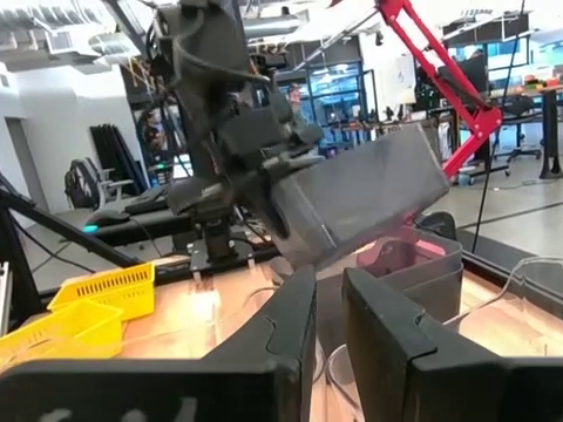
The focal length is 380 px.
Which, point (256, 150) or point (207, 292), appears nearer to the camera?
point (256, 150)

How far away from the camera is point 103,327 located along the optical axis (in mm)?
530

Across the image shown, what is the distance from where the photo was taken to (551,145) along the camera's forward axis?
3.734m

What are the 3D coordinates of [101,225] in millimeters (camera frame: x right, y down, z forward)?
(-508, 42, 1093)

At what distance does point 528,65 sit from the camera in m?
4.462

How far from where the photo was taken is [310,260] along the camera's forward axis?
393mm

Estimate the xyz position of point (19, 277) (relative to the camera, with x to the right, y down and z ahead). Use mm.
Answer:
(-469, 119, 695)

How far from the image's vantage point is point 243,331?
0.067 metres

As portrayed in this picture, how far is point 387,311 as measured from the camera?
7.6 centimetres

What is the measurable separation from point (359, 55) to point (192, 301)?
5008mm

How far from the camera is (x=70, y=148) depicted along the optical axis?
475.5 centimetres

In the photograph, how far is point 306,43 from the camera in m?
4.983

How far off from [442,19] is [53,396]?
499.1 centimetres

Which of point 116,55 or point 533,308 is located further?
point 116,55

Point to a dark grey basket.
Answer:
[364,194]

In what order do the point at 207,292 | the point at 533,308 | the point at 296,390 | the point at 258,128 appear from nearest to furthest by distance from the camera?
the point at 296,390 < the point at 258,128 < the point at 533,308 < the point at 207,292

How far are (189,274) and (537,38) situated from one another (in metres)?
5.366

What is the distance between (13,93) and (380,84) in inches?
179.03
